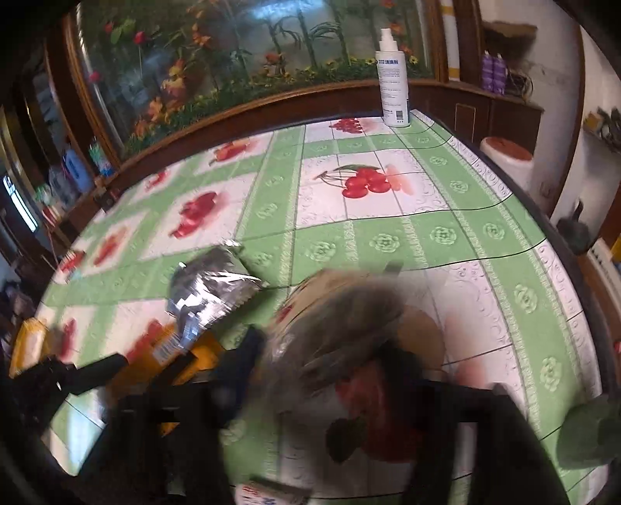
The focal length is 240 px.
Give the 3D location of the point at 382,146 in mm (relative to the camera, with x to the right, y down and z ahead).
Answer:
(89, -163, 285)

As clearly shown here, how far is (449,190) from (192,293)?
23.8 cm

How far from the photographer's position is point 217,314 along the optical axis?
12.2 cm

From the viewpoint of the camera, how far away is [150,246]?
244 millimetres

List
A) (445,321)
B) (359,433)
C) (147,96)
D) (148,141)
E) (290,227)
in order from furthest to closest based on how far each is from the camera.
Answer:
(148,141)
(147,96)
(290,227)
(445,321)
(359,433)

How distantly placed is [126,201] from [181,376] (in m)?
0.505

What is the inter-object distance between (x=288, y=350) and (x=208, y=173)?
352 millimetres

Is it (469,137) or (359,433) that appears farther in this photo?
(469,137)

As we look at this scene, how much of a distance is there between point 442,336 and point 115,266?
0.371 metres

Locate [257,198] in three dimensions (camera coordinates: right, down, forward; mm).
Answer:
(-65, -76, 252)

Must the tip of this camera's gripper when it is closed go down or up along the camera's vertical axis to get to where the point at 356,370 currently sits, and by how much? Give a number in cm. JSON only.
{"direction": "down", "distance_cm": 1.9}

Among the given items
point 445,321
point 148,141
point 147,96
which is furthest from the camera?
point 148,141

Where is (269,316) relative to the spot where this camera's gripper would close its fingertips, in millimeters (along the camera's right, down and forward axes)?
(-32, -5, 25)

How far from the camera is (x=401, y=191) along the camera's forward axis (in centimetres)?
21.3

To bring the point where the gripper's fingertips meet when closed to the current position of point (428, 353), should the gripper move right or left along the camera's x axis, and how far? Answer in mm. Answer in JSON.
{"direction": "right", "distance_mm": 62}

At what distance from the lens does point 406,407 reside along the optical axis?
70mm

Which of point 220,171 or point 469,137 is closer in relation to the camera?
point 220,171

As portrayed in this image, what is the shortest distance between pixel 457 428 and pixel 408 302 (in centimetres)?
9.7

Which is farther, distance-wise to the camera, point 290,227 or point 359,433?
point 290,227

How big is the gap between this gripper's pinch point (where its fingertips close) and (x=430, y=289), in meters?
0.078

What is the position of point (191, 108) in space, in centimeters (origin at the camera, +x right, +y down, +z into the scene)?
(-62.2, -79.1, 87.0)

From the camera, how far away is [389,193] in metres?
0.214

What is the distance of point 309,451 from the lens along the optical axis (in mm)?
96

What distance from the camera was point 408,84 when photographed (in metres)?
0.773

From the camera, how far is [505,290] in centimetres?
12.7

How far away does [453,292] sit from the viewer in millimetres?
138

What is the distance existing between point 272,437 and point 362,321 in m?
0.083
